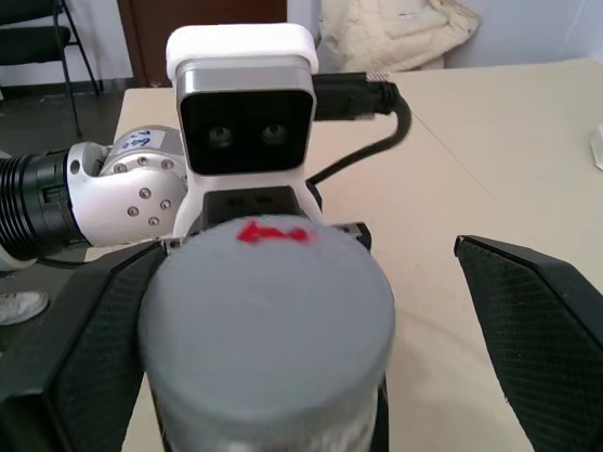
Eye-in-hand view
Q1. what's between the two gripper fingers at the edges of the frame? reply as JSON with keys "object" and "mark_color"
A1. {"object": "grey rounded cylindrical object", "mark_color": "red"}

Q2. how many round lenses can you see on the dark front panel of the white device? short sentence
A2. There are two lenses on the panel.

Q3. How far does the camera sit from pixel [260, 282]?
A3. About 8.0 centimetres.

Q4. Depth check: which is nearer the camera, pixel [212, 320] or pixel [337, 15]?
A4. Pixel [212, 320].

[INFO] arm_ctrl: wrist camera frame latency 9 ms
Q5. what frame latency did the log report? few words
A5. 9 ms

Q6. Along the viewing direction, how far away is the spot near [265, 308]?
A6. About 7.5 centimetres.

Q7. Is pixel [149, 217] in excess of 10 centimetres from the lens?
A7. Yes.

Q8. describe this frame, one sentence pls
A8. A close, blurry grey cylinder with a red mark on top sits between two black gripper fingers, with a white and black robot arm behind it and a pale tabletop around them.

